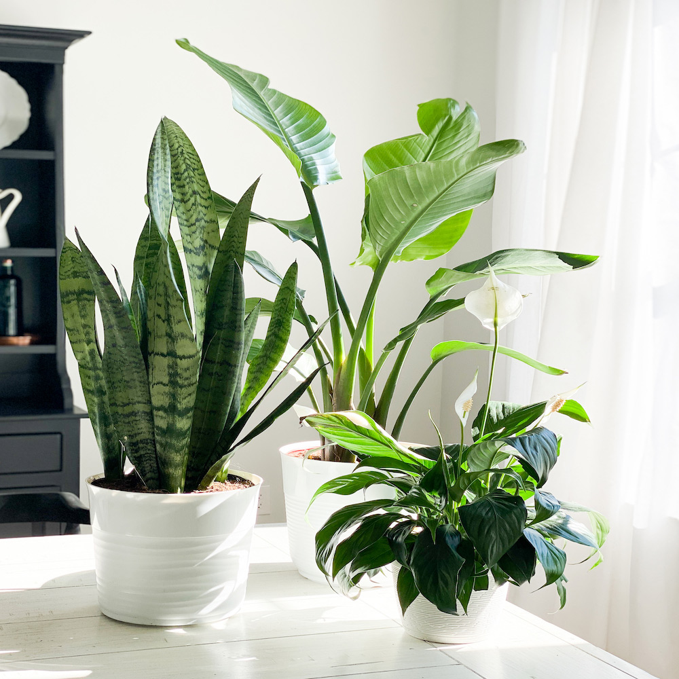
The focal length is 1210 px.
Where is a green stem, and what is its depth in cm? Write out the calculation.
Location: (327, 280)
Edge pixels: (303, 182), (339, 368)
Size in the image = √((339 − 303)² + (368 − 182)²) = 189 px
Actual size ≈ 31.1 cm
Depth = focal length × actual size / size in the image = 1210 × 31.1 / 189 = 199.1 cm
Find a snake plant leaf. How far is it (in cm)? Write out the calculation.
Location: (125, 376)
Edge pixels: (76, 231), (151, 486)
Size in the image = √((151 − 76)² + (486 − 231)²) = 266 px
Actual size ≈ 35.7 cm
Depth = focal length × actual size / size in the image = 1210 × 35.7 / 266 = 162.4 cm
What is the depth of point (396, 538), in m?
1.598
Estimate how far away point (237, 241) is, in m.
1.675
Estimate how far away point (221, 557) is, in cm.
166.7
